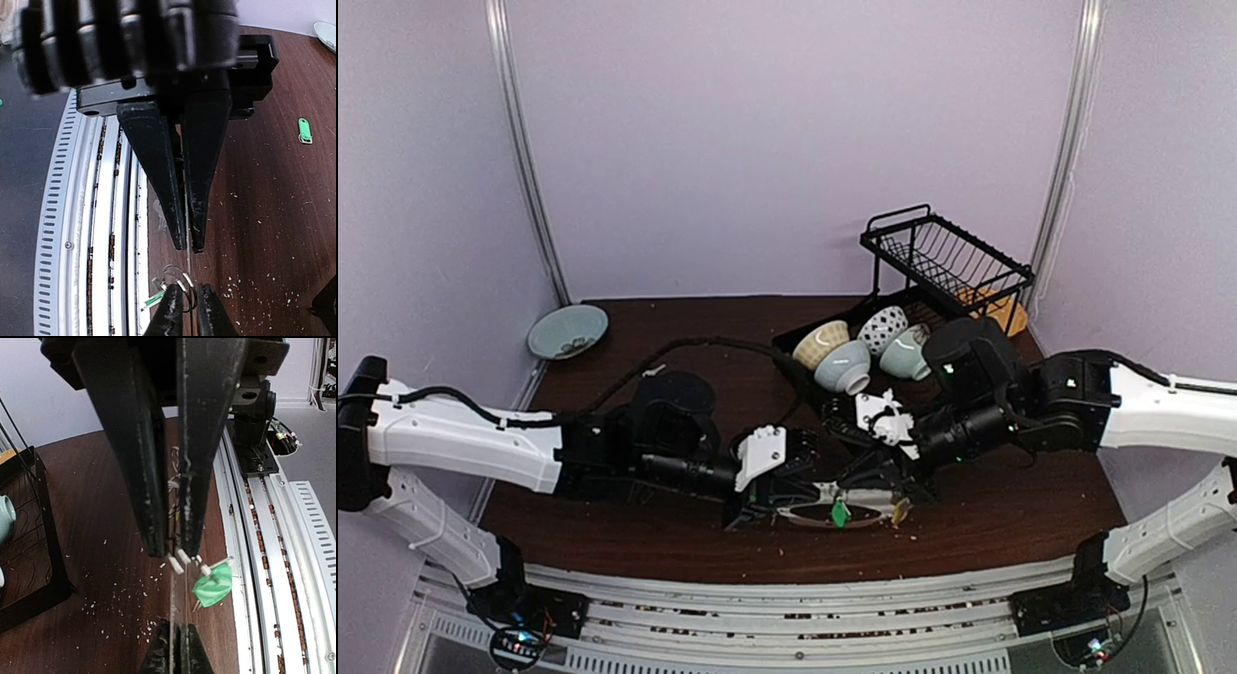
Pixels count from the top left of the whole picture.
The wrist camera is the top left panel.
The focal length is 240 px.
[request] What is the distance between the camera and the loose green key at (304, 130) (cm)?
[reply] It's about 39.2 cm away.
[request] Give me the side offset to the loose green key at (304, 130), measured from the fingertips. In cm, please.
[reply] About 21.2 cm right, I think.
